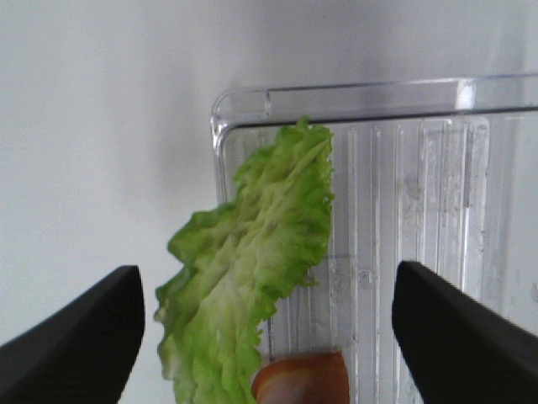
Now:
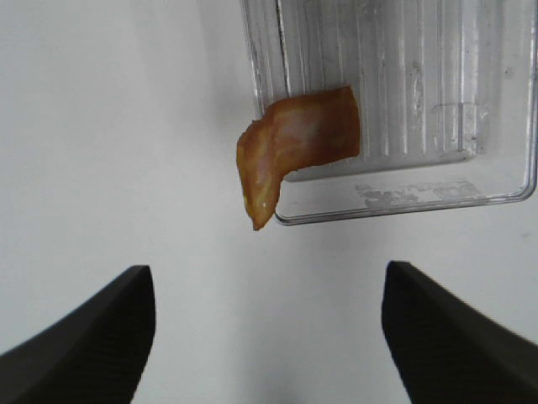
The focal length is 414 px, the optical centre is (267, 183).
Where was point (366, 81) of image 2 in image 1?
[359, 345]
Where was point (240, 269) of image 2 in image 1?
out of view
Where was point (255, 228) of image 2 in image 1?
out of view
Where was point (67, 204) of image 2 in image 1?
out of view
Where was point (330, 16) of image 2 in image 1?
[324, 282]
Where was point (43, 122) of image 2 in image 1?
out of view
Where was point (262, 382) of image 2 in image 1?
out of view
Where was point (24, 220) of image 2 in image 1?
out of view
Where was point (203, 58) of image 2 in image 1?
hidden
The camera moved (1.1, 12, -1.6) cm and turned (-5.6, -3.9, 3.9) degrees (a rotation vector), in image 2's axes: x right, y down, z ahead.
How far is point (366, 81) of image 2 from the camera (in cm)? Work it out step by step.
In image 1: (359, 345)
Lens distortion: small
Corrected for the turn = (359, 345) rotated by (5.6, 3.9, -3.9) degrees = (395, 295)
Shift in y = 295 - 81 = 214 px
Pixels from centre = 295 - 183 = 112 px
Depth = (focal length * move down - pixels from centre * move ahead) / shift = (414 * 12 - 112 * (-1.6)) / 214 = (4968 - (-179.2)) / 214 = 5147.2 / 214 = 24.1 cm
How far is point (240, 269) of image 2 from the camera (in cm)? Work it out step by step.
In image 1: out of view, so can't triangulate
Depth by eye ~ 28.0 cm
